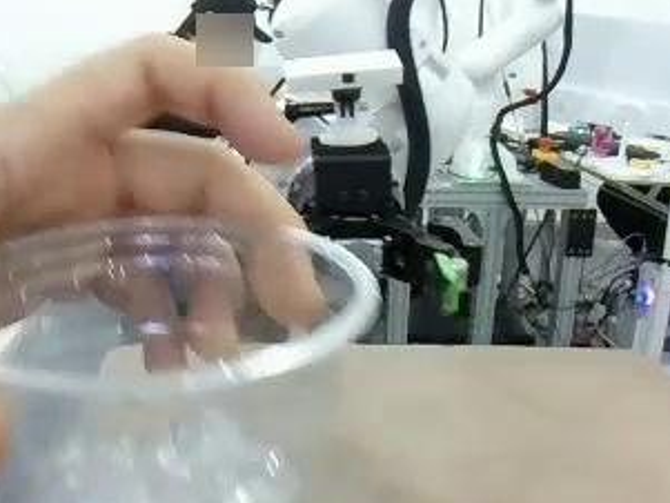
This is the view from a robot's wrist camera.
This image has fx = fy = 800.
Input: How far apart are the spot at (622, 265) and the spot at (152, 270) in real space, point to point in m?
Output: 2.9m
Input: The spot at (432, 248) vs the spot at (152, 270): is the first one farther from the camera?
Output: yes
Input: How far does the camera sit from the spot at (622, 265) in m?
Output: 2.8m
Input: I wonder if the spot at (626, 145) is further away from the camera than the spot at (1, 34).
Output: no
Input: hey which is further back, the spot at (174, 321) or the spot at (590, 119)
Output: the spot at (590, 119)
